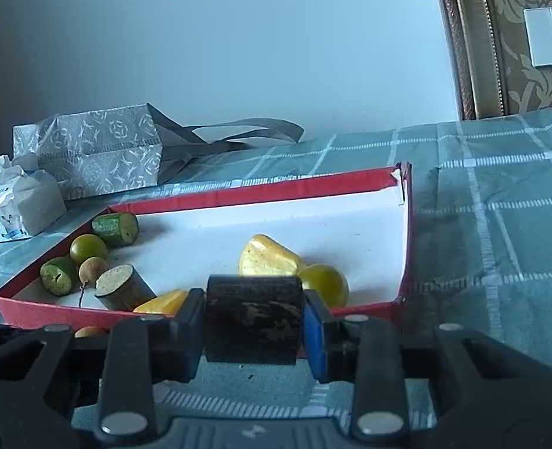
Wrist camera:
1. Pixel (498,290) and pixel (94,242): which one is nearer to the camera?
Pixel (498,290) is closer.
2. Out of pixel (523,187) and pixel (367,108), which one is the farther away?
Pixel (367,108) is farther.
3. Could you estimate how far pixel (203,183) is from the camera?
Somewhere near 55.4 centimeters.
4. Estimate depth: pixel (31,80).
Depth: 96.0 centimeters.
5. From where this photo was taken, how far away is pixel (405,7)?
Approximately 65.6 centimeters.
